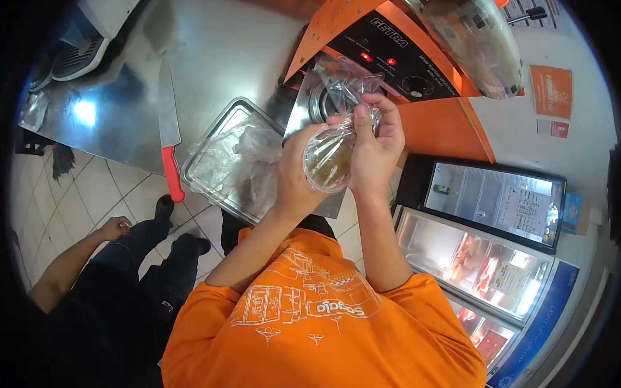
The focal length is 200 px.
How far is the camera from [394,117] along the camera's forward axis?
0.231 m

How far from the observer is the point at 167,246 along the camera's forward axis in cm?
100.6

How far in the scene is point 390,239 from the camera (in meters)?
0.284

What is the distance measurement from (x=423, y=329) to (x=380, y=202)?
189 mm

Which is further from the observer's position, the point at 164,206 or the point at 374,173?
the point at 164,206

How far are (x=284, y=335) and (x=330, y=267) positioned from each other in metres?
0.203

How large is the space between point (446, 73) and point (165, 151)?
55.2 centimetres

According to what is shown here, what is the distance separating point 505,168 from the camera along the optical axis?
0.982 meters

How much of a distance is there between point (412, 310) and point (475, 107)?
3.101 feet

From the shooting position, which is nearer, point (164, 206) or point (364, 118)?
point (364, 118)

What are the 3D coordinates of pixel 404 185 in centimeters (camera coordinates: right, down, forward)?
(83.2, -7.4, 164.7)

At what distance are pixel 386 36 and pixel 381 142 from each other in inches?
5.63

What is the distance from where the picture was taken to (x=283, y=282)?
11.60 inches

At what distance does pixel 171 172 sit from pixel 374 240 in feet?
1.413

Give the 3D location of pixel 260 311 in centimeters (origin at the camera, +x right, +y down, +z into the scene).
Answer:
(-7.1, 16.1, 23.5)

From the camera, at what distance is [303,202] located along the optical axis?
0.288 m

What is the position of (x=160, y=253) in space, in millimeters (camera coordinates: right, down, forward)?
(-913, 356, 925)

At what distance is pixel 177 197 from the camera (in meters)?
0.383

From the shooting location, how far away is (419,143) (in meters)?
1.502

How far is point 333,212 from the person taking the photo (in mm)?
588
